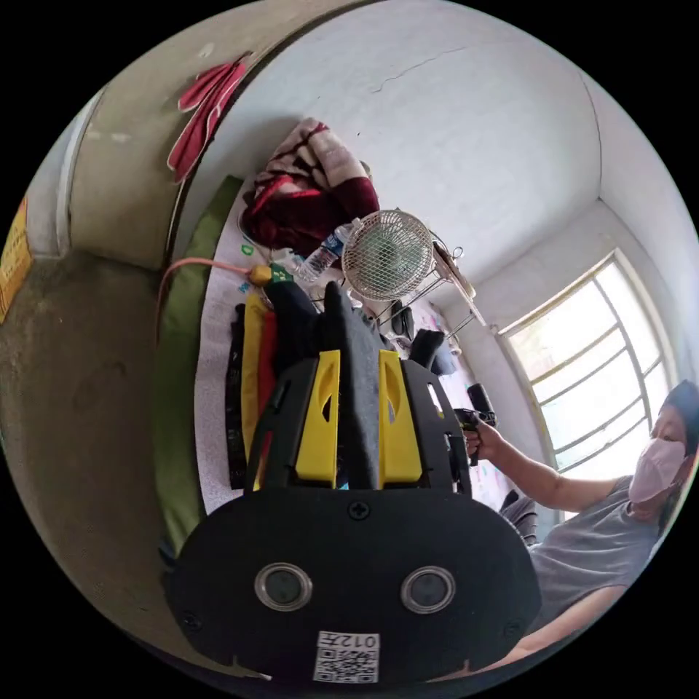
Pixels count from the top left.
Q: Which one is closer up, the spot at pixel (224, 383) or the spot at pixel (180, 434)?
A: The spot at pixel (180, 434).
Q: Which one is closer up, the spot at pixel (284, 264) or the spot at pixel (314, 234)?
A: The spot at pixel (284, 264).
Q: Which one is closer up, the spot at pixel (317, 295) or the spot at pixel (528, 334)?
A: The spot at pixel (317, 295).
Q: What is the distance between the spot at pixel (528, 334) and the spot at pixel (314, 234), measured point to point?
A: 2109 millimeters.
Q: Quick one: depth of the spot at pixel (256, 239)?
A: 461 millimeters.
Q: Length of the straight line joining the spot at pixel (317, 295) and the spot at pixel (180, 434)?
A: 482 millimeters.
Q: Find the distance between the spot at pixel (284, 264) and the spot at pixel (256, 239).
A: 113 millimeters.
